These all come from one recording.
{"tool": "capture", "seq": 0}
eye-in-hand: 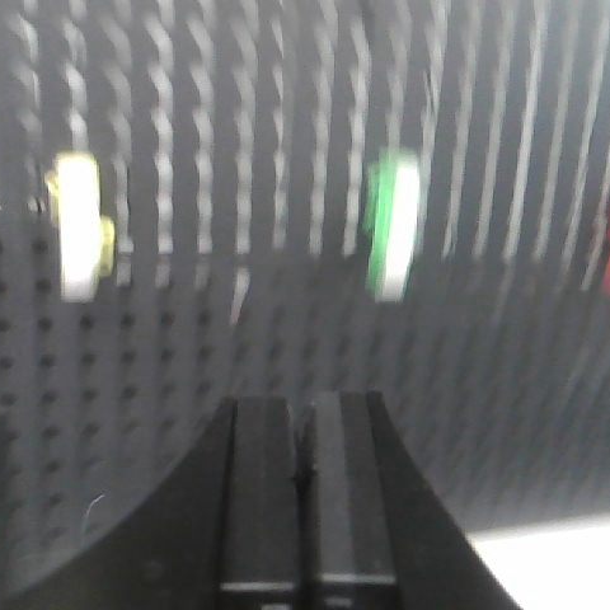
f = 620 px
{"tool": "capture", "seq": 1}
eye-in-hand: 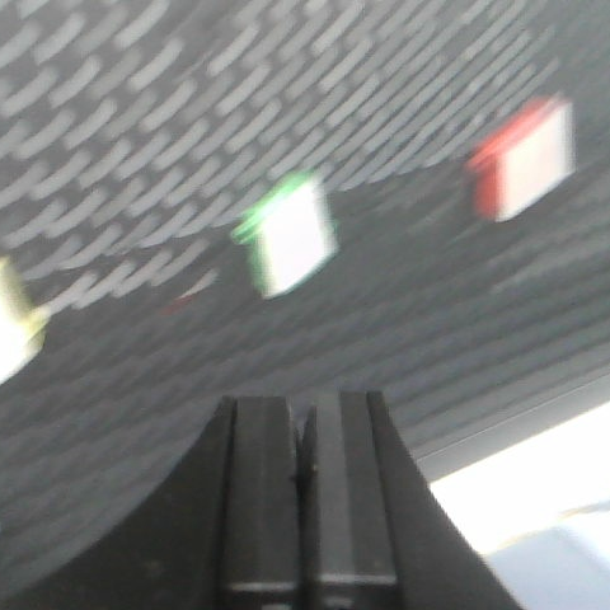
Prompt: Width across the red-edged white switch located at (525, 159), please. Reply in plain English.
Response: Approximately 68 millimeters.

